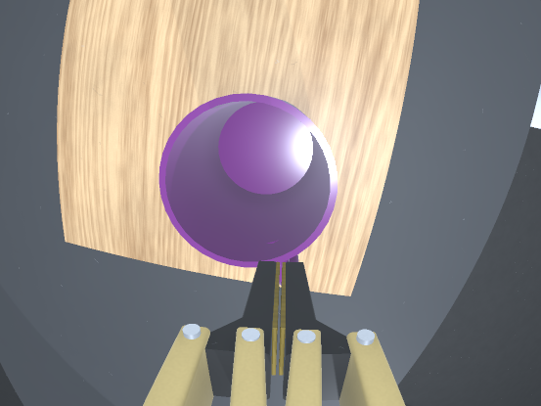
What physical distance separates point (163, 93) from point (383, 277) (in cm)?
23.6

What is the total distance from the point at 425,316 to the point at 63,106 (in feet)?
1.286

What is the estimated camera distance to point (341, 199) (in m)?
0.229

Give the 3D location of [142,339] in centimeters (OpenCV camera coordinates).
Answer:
(-14.4, 15.1, 29.7)

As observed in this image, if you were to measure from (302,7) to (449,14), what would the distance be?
11.4cm

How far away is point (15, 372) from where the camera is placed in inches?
14.84

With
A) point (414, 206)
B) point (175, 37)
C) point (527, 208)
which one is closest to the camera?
point (175, 37)

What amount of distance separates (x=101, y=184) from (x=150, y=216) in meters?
0.054

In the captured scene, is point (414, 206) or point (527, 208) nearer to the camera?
point (414, 206)

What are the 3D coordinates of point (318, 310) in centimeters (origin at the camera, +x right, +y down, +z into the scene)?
(4.4, 9.8, 26.6)

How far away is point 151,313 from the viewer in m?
0.282

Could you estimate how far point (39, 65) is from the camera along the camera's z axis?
206mm

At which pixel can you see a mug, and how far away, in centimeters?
[248, 180], 22.5 centimeters

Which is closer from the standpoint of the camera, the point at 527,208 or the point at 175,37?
the point at 175,37

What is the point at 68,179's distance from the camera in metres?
0.239

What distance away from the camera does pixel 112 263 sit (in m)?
0.266

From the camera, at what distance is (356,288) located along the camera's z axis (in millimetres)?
256

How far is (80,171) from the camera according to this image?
0.772ft
